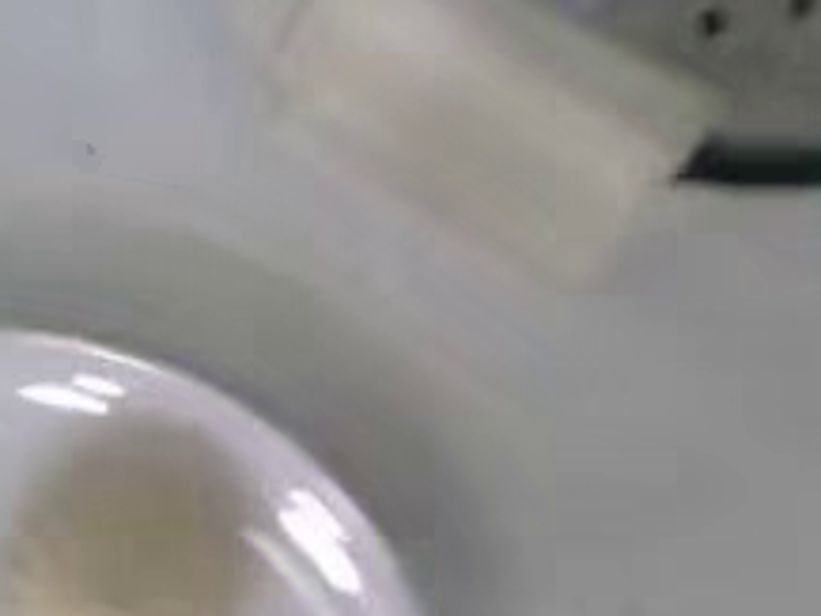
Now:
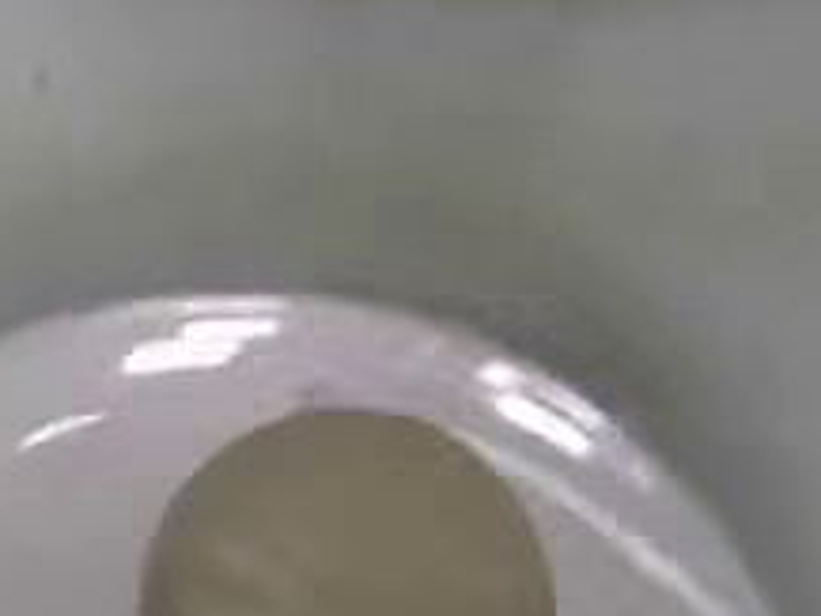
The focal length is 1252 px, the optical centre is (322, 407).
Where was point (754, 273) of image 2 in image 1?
[555, 527]
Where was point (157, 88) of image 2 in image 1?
[176, 196]
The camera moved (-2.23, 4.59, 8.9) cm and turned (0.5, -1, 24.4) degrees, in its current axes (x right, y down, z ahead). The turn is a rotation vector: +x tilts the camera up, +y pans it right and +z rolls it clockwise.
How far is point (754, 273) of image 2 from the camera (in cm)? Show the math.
Match in image 1: (555, 527)
Lens distortion: small
Without the rotation = (555, 527) rotated by (-0.5, 1, -24.4) degrees = (608, 426)
Parallax in y = 426 - 273 = 153 px
Pixels from centre = 426 - 407 = 19 px
Depth = (focal length * move down - pixels from centre * move ahead) / parallax = (1252 * 4.59 - 19 * 8.9) / 153 = (5746.68 - 169.1) / 153 = 5577.58 / 153 = 36.5 cm
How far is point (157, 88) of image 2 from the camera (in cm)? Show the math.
Match in image 1: (176, 196)
Lens distortion: small
Without the rotation = (176, 196) rotated by (-0.5, 1, -24.4) degrees = (126, 282)
Parallax in y = 282 - 88 = 194 px
Pixels from centre = 282 - 407 = -125 px
Depth = (focal length * move down - pixels from centre * move ahead) / parallax = (1252 * 4.59 - (-125) * 8.9) / 194 = (5746.68 - (-1112.5)) / 194 = 6859.18 / 194 = 35.4 cm
